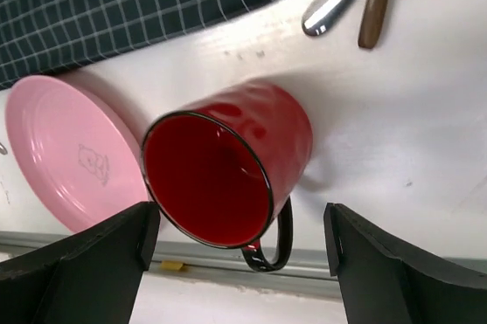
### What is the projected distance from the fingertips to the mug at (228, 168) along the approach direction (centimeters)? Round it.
9 centimeters

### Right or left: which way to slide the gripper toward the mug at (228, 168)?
left

